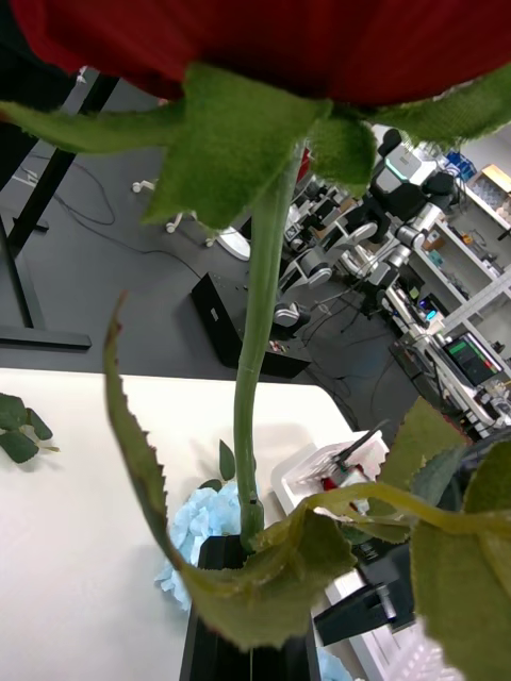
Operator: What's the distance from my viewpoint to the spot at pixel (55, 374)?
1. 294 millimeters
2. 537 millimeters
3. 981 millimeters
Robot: 2.
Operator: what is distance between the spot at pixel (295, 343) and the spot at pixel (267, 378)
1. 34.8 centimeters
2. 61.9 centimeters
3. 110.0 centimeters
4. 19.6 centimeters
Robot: 1.
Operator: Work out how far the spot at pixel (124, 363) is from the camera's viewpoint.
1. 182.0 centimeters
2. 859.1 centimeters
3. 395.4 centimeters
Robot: 1.
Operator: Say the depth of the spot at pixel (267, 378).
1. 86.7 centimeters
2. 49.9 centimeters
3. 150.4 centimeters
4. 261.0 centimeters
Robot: 4.
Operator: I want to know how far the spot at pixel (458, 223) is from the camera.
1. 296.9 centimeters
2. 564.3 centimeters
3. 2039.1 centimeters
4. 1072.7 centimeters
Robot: 2.
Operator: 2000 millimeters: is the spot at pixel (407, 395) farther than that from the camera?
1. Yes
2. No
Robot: 1.
